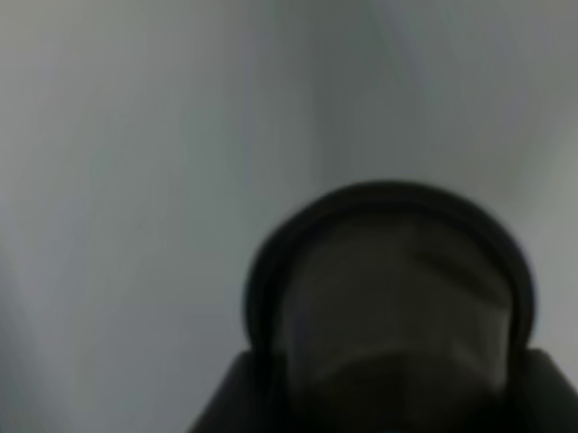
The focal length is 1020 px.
Q1. What depth would a depth sensor at the camera report for the surface at (333, 321)? Answer in inches.
A1. Approximately 4.1 inches.

Q2. Work out how far the capsule at (395, 346) is from the camera's viewpoint. Answer in inches.
A2. Close to 3.8 inches.

Q3. The surface at (141, 301) — depth? Answer in inches.
A3. Roughly 6.6 inches from the viewpoint.

Q4. which one is more distant the surface at (61, 135) or the surface at (488, 359)
A4. The surface at (61, 135).

Q5. How far is the surface at (64, 81) from me, looking through this camera? Answer in inches.
A5. 6.2 inches from the camera.

Q6. Report the depth value at the surface at (4, 378). Answer in inches.
A6. The surface at (4, 378) sits about 6.9 inches away.

Q7. Estimate the distance between the camera and the surface at (66, 257). Answer in inches.
A7. 6.6 inches or so.

